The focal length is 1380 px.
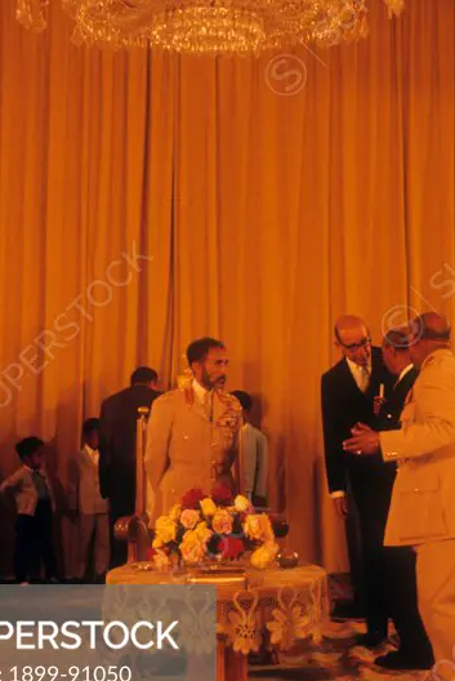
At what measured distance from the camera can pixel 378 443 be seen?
5.76 meters

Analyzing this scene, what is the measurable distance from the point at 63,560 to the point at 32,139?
2.81 meters

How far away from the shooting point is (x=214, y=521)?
5.97 m

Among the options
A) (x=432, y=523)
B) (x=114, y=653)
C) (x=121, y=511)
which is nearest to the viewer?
(x=432, y=523)

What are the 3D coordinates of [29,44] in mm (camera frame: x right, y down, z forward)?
(-1354, -2012, 9301)

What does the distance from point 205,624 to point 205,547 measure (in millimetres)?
408

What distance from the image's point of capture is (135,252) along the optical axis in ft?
30.6

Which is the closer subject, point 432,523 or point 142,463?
point 432,523

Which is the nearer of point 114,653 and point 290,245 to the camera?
point 114,653

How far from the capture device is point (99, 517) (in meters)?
9.07

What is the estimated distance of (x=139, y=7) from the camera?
18.6 feet

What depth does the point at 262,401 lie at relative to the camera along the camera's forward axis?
924cm

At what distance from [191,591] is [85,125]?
442 cm

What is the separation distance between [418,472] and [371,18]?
4743mm

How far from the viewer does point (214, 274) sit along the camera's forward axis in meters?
9.27

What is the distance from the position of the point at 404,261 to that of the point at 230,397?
2738 mm

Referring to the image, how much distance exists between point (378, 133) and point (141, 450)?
123 inches

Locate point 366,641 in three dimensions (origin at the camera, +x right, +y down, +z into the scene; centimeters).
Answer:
(73, 156, 729)

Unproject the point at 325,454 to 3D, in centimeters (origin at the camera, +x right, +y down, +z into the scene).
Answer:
(56, 65, 788)

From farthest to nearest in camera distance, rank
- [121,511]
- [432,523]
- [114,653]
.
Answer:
[121,511] → [114,653] → [432,523]

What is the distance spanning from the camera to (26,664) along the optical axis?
23.3 feet

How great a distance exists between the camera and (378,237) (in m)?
9.32
